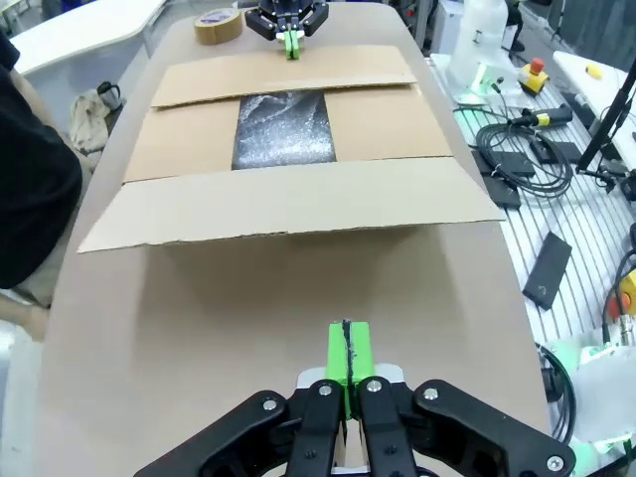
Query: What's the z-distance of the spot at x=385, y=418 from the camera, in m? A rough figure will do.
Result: 0.09 m
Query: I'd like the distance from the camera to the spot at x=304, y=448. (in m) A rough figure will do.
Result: 0.08 m
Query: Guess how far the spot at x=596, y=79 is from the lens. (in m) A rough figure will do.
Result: 0.80 m
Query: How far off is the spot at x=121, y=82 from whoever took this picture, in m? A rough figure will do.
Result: 2.21 m
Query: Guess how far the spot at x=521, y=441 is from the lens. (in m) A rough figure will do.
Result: 0.07 m
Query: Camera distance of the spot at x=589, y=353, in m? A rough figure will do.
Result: 0.44 m
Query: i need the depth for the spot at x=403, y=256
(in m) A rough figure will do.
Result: 0.42 m
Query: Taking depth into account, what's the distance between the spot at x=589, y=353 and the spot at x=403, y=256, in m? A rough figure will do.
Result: 0.38 m
